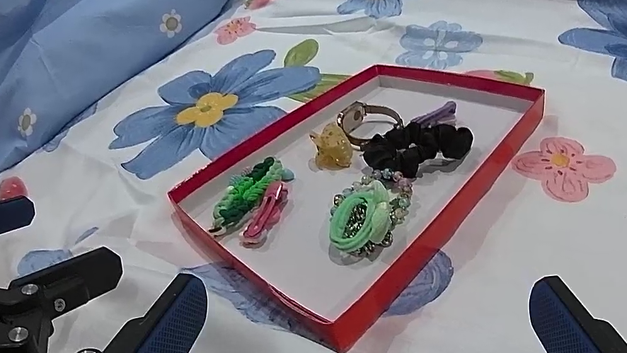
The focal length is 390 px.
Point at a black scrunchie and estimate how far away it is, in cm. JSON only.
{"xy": [401, 149], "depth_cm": 32.1}
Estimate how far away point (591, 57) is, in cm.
39.4
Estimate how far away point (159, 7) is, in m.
0.594
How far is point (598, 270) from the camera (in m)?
0.200
